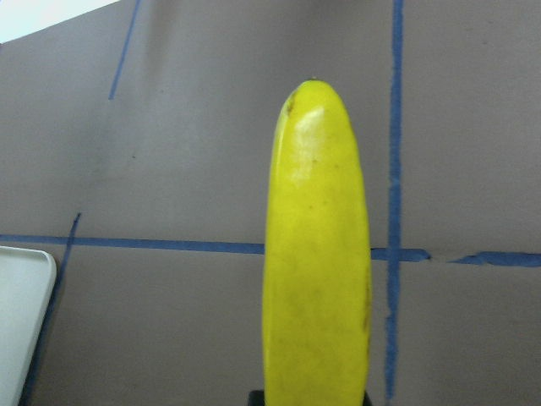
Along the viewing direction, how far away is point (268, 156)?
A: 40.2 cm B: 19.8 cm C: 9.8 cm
A

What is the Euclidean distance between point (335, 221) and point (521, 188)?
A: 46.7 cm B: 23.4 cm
B

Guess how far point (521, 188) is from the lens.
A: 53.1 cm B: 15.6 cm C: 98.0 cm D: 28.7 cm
D

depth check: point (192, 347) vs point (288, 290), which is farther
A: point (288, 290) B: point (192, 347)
B

